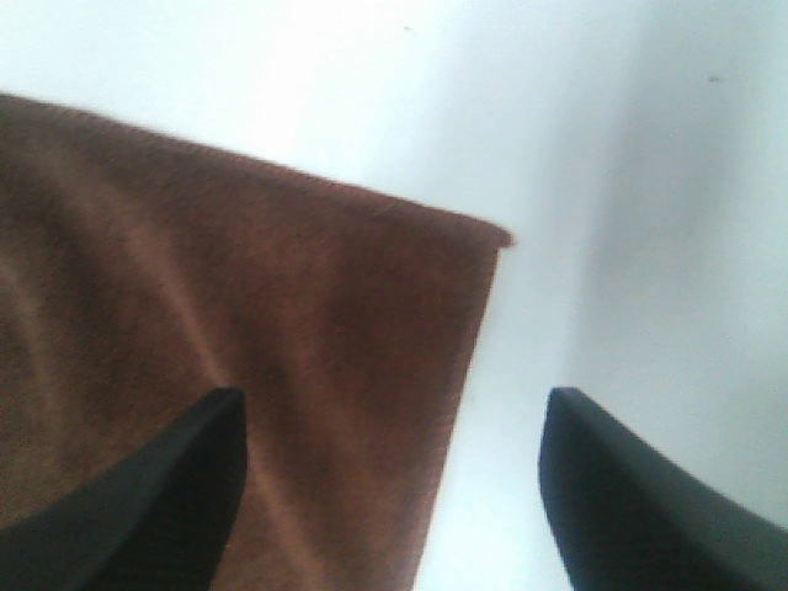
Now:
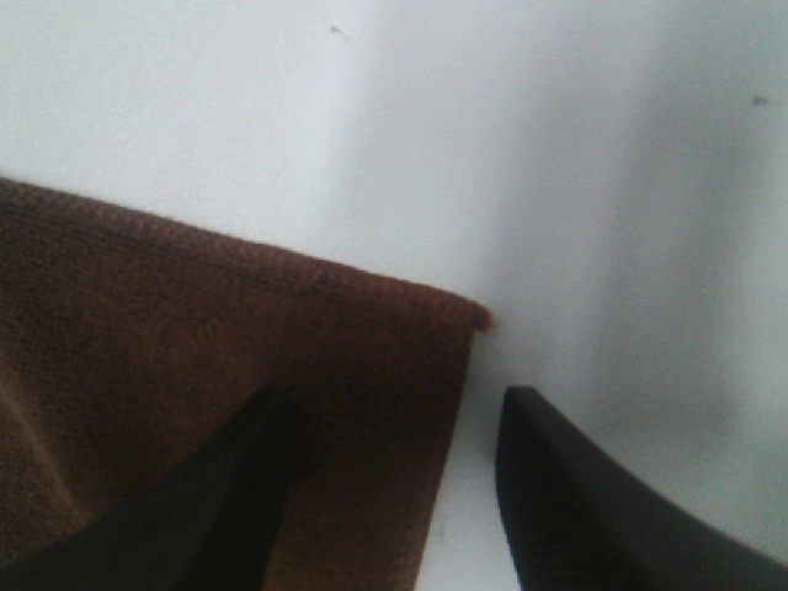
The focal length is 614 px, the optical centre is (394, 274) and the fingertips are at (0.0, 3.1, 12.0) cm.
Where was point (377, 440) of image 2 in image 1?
[428, 328]
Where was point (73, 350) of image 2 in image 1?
[219, 258]
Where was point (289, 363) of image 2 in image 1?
[366, 270]
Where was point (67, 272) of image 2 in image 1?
[216, 202]
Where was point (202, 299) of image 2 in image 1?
[308, 223]
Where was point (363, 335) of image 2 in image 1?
[420, 250]
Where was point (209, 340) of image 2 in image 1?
[312, 252]
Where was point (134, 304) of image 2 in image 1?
[261, 226]
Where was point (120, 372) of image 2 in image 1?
[250, 275]
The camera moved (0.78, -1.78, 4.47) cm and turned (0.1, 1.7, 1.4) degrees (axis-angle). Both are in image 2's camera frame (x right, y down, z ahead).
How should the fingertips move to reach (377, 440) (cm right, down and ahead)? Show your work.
In image 1: (428, 328)
Lens distortion: small
Corrected for the turn = (428, 328) rotated by (-0.1, -1.7, -1.4) degrees = (411, 328)
Parallax in y = 328 - 440 = -112 px
Pixels from centre = 328 - 274 = 54 px
Depth = (focal length · move down - pixels from centre · move ahead) / parallax = (614 · (-1.78) - 54 · 4.47) / (-112) = (-1092.92 - 241.38) / (-112) = -1334.3 / (-112) = 11.9 cm
Right of the camera = (x - centre x) · depth / focal length = (377 - 394) · 11.9 / 614 = -0.3 cm
Down from the camera = (y - centre y) · depth / focal length = (440 - 274) · 11.9 / 614 = 3.2 cm
From the fingertips = (right, down, depth) - fingertips = (-0.3, 3.2, 11.9) - (0.0, 3.1, 12.0) = (-0.3, 0.1, -0.1) cm
Between the fingers? yes
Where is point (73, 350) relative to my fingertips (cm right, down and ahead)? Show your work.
In image 1: (219, 258)
Lens distortion: small
Corrected for the turn = (219, 258) rotated by (-0.1, -1.7, -1.4) degrees = (199, 263)
Parallax in x = 199 - 73 = 126 px
Pixels from centre = 199 - 394 = -195 px
Depth = (focal length · move right - pixels from centre · move ahead) / parallax = (614 · 0.78 - (-195) · 4.47) / 126 = (478.92 - (-871.65)) / 126 = 1350.57 / 126 = 10.7 cm
Right of the camera = (x - centre x) · depth / focal length = (73 - 394) · 10.7 / 614 = -5.6 cm
Down from the camera = (y - centre y) · depth / focal length = (350 - 274) · 10.7 / 614 = 1.3 cm
From the fingertips = (right, down, depth) - fingertips = (-5.6, 1.3, 10.7) - (0.0, 3.1, 12.0) = (-5.6, -1.8, -1.3) cm
Between the fingers? no
